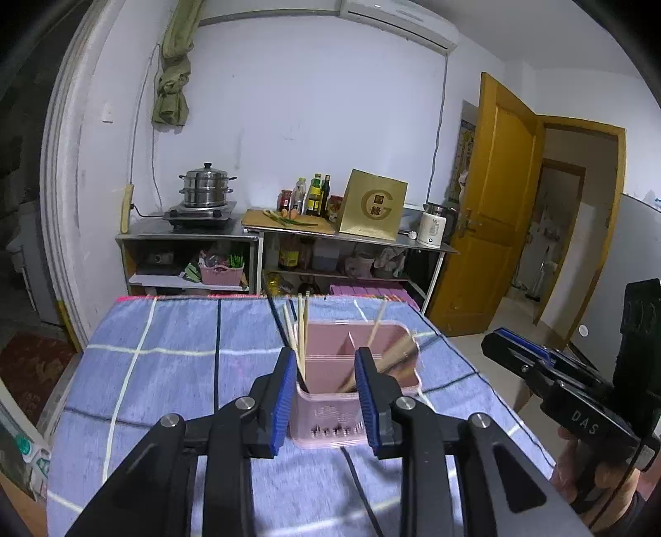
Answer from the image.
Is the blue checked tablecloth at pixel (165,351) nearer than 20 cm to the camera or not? No.
